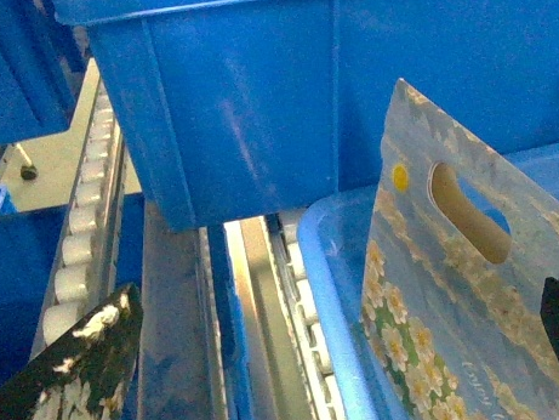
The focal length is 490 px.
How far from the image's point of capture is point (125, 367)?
93 mm

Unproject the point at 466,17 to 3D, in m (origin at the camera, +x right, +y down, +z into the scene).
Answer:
(0.112, -0.116, 0.281)

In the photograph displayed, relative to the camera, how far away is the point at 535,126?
0.35 m

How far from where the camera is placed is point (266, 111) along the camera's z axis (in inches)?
11.57

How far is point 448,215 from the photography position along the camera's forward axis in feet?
0.58

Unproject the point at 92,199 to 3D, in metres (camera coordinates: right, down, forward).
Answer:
(-0.165, -0.009, 0.440)

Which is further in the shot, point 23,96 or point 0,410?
point 23,96

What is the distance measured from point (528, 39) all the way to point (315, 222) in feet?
0.60

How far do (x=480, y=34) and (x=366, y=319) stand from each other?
0.616 ft

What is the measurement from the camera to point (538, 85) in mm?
329

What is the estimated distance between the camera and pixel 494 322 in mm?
160

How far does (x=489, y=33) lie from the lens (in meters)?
0.29

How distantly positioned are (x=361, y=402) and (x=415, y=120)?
12.8cm

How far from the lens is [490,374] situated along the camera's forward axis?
168mm

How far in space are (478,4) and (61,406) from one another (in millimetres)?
294

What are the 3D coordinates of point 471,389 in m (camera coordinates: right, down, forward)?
(0.072, 0.068, 0.182)

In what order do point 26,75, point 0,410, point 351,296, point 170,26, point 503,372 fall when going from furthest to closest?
1. point 26,75
2. point 351,296
3. point 170,26
4. point 503,372
5. point 0,410

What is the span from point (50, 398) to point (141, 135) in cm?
23.4

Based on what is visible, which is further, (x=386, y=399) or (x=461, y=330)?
(x=386, y=399)

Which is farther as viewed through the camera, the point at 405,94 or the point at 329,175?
the point at 329,175

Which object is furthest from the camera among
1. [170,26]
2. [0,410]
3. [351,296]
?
[351,296]

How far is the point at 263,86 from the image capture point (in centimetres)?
28.3

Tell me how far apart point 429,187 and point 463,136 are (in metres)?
0.03
